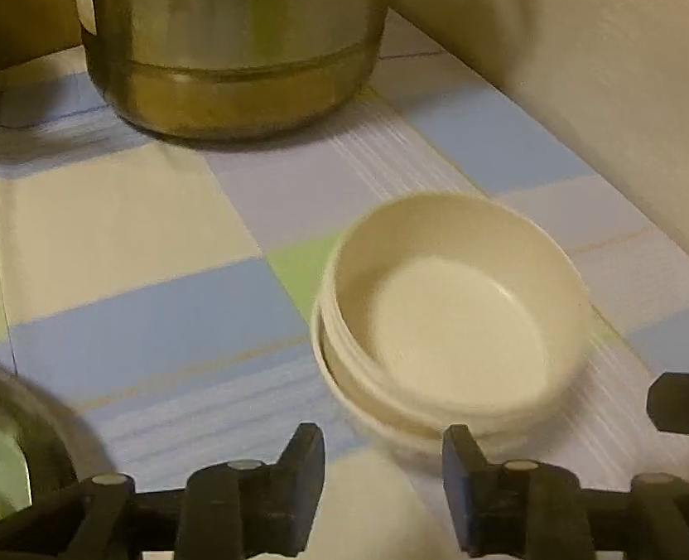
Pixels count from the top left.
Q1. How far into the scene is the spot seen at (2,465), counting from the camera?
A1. Approx. 27.4 centimeters

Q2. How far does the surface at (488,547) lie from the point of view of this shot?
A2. Approx. 9.8 centimeters

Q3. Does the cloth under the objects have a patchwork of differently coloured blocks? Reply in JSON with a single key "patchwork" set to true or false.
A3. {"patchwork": true}

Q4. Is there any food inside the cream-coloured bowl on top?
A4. No, the bowl is empty.

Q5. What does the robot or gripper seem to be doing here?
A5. It seems to be reaching for the stacked cream-coloured bowls, perhaps to pick one up.

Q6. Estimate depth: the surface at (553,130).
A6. Approx. 54.3 centimeters

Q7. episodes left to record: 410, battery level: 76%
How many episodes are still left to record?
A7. 410 episodes

